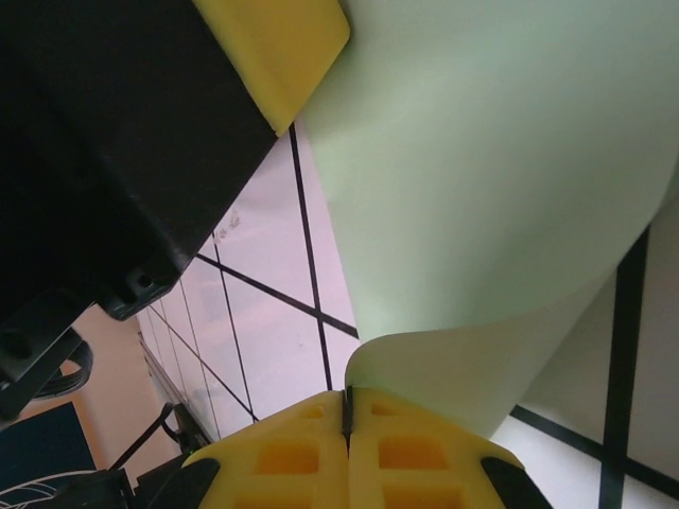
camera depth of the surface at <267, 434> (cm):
7.1
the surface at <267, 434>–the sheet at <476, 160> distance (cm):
6.6
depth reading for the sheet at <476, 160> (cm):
8.5
